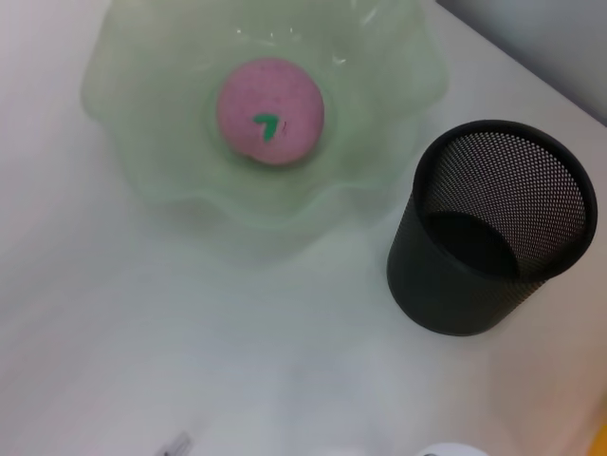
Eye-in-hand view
1. Determine whether the pen holder located at (x=493, y=229) is located at a distance greater than 800 mm from the camera.
No
2. the fruit plate located at (x=134, y=142) further than 600 mm from cam
No
3. I'd like the distance from the camera to the spot at (x=490, y=336). [mm]
341 mm
4. Say which is more distant from the camera: the spot at (x=373, y=323) or the spot at (x=326, y=28).
The spot at (x=326, y=28)
5. What's the depth of the spot at (x=60, y=215) in this frame in mm?
368 mm
6. Please tell me the depth of the spot at (x=443, y=188) as seen from the camera. [mm]
326 mm
7. Report the point-to-point distance between the pen holder located at (x=493, y=229) and the fruit plate located at (x=134, y=142). [mm]
223 mm
